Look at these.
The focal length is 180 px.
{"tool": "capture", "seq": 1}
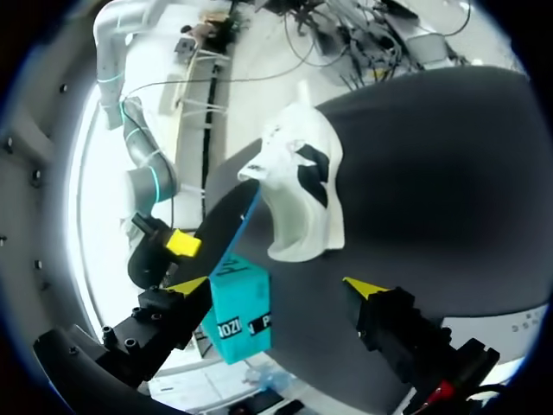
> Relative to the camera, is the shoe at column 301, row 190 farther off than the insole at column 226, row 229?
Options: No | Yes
Yes
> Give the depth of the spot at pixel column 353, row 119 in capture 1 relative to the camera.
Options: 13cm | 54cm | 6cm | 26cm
26cm
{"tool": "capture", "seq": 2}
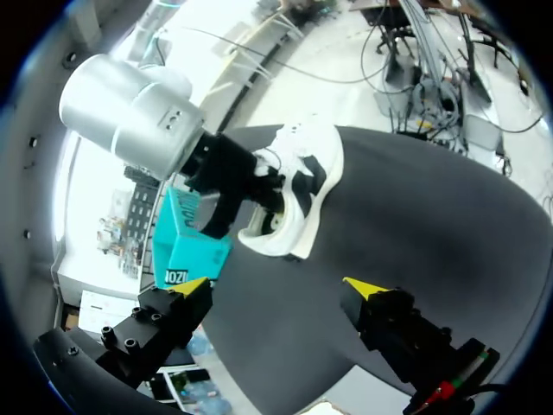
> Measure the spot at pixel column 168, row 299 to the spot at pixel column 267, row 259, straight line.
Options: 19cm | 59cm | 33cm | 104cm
33cm
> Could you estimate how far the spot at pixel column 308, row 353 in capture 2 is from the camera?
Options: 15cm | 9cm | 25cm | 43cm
25cm
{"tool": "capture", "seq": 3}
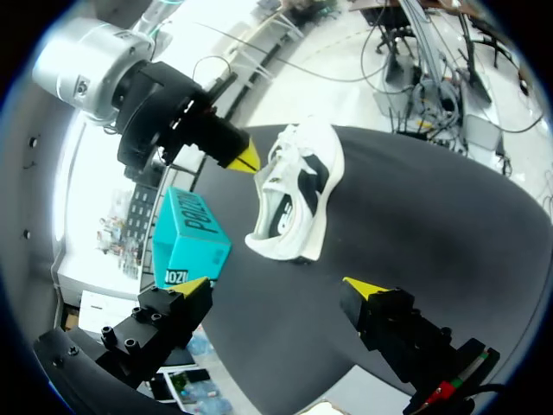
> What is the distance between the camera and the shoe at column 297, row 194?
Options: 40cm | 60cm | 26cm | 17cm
26cm
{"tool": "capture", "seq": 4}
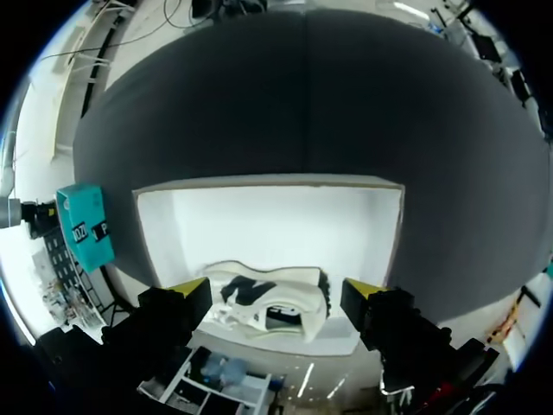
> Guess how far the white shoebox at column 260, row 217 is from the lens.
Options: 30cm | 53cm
30cm
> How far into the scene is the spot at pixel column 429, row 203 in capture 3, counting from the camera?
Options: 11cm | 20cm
20cm
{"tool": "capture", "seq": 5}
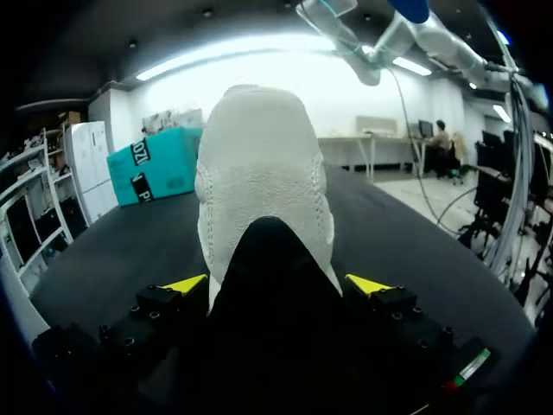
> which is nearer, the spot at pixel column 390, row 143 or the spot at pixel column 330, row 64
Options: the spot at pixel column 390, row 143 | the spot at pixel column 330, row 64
the spot at pixel column 330, row 64
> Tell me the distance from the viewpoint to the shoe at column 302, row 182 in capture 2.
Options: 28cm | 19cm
28cm
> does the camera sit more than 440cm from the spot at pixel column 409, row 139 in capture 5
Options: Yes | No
No
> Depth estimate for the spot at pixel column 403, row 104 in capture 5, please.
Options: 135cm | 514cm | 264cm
264cm
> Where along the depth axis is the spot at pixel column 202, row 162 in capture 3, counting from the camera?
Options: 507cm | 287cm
287cm
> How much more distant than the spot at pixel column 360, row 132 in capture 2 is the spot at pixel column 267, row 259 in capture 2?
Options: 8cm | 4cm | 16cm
8cm
